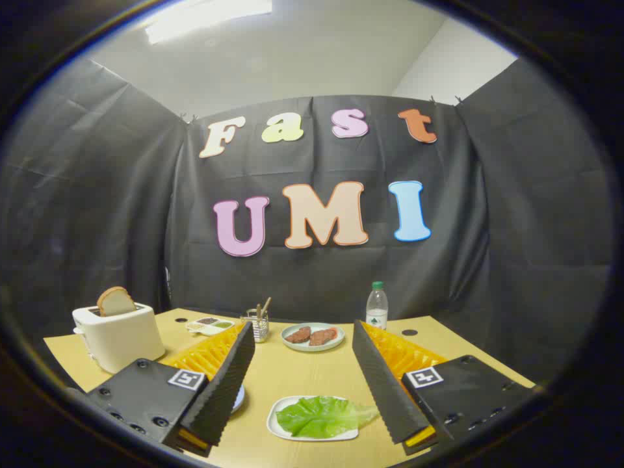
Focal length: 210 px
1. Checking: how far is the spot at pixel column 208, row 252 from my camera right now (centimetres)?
99.4 cm
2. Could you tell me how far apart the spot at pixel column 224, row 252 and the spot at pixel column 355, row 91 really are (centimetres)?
129.0 cm
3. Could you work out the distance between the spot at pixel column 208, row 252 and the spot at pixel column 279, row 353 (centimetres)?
71.1 cm
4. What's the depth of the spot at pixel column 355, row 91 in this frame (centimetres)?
98.8 cm
